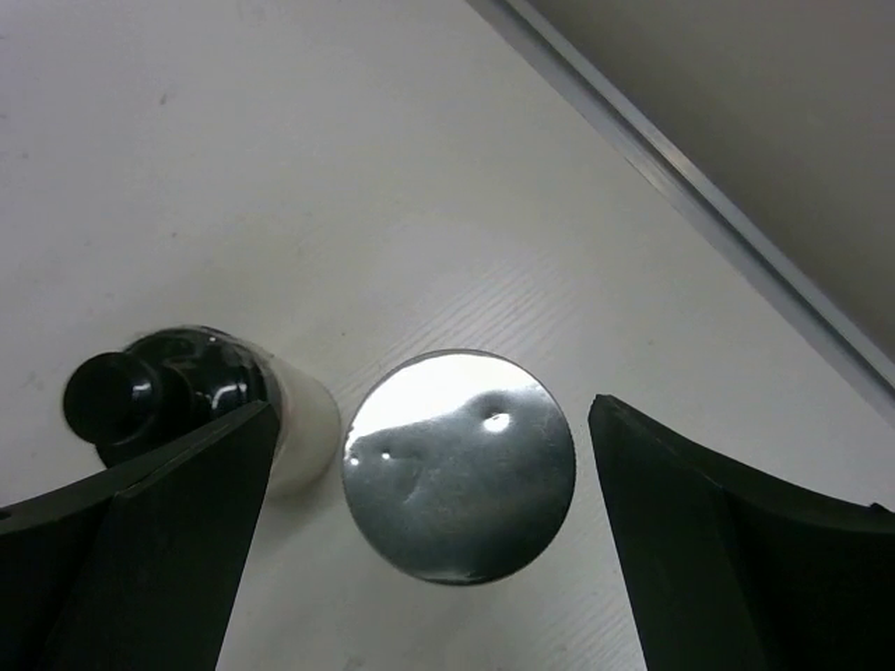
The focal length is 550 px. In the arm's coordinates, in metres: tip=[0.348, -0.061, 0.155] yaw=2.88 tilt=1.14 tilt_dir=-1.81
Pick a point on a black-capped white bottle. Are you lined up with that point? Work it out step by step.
Black-capped white bottle: at (182, 385)
Going straight down, the gripper lands at: (431, 411)
Gap right in the picture ~ -0.073 m
Gap up in the picture ~ 0.009 m
Picture right, in the arm's axes = (cos(yaw), sin(yaw)) = (cos(2.88), sin(2.88)) = (-0.966, 0.259)
Picture up, in the arm's axes = (-sin(yaw), cos(yaw)) = (-0.259, -0.966)
Move = gap right * picture right + gap up * picture up = -0.073 * (-0.966, 0.259) + 0.009 * (-0.259, -0.966) = (0.068, -0.028) m
Goal = tip + move = (0.348, -0.061) + (0.068, -0.028) = (0.416, -0.089) m
Length of the move = sqrt(0.068**2 + (-0.028)**2) = 0.074 m
Lined up (within 0.02 m)? 0.074 >= 0.02, so no
